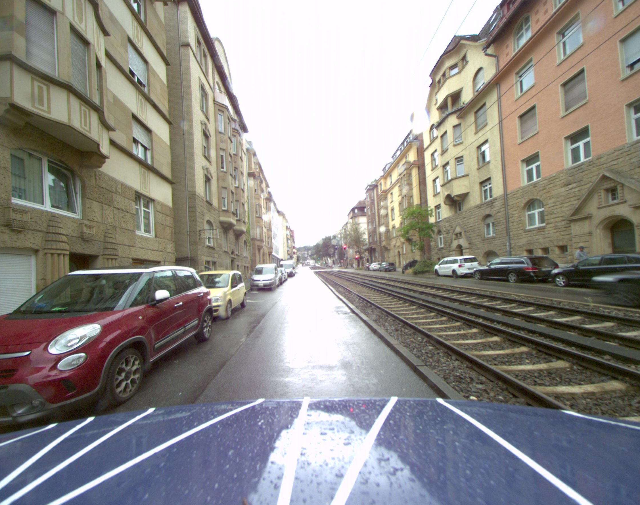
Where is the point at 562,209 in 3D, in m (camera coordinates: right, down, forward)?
(15.06, -2.62, 17.13)

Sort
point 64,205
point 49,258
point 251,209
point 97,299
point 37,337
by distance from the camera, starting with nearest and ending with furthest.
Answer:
point 37,337 < point 97,299 < point 49,258 < point 64,205 < point 251,209

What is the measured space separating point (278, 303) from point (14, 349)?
932 centimetres

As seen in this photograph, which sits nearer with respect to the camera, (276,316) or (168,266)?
(276,316)

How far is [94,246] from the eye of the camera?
8006 mm

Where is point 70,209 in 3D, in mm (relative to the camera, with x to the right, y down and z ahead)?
(-7907, -1347, 7852)

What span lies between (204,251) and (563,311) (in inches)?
691

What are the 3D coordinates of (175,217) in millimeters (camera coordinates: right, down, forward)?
(-9145, -2164, 16008)

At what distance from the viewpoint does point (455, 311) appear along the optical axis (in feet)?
26.5

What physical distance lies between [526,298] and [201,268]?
16.7 metres

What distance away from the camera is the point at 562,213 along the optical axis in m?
17.1

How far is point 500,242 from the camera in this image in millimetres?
22419

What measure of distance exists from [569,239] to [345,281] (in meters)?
15.4

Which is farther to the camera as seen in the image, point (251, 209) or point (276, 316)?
point (251, 209)

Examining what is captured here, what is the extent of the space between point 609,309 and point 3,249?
15784mm

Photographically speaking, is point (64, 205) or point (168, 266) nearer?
point (64, 205)

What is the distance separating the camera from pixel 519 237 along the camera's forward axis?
20.6 meters

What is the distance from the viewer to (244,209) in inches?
1043

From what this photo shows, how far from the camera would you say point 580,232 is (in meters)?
15.9

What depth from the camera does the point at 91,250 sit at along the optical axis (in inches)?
309

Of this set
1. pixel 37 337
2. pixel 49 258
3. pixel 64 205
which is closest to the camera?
pixel 37 337

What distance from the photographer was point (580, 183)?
1617 cm

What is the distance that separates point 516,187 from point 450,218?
9167 mm
